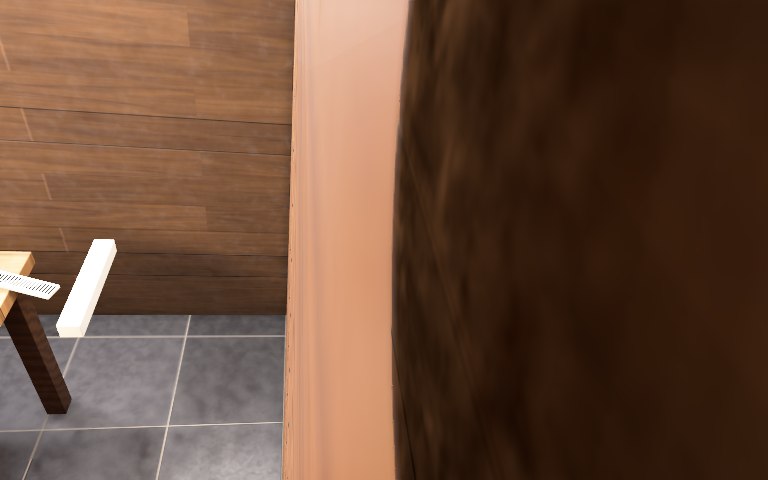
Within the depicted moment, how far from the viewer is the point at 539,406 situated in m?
0.179

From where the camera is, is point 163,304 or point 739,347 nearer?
point 739,347

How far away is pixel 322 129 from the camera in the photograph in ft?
0.215

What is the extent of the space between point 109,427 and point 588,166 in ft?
7.724

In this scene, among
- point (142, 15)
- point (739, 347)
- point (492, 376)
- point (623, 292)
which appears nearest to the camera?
point (739, 347)

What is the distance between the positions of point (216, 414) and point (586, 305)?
2.270 meters

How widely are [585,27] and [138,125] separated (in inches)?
79.12

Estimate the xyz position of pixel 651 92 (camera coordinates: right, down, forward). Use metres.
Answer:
(0.063, -0.035, 0.127)

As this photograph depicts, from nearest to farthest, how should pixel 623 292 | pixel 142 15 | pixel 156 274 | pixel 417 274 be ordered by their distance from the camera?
pixel 623 292 < pixel 417 274 < pixel 142 15 < pixel 156 274

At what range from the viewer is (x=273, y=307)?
2589 millimetres

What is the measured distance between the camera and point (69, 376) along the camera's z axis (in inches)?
87.67

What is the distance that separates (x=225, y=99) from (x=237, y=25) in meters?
0.265

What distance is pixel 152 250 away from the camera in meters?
2.277

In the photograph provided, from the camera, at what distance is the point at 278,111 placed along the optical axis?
1.934m

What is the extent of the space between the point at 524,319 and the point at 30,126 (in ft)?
7.027

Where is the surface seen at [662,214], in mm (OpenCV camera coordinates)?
(63, -6, 123)

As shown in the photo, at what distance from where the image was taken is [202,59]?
178.2 cm

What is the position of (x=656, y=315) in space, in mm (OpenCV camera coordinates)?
(63, 17, 124)

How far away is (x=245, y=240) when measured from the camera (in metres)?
2.301

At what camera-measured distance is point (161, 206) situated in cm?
213.9

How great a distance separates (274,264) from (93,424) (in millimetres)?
935

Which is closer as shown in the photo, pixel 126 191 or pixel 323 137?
pixel 323 137
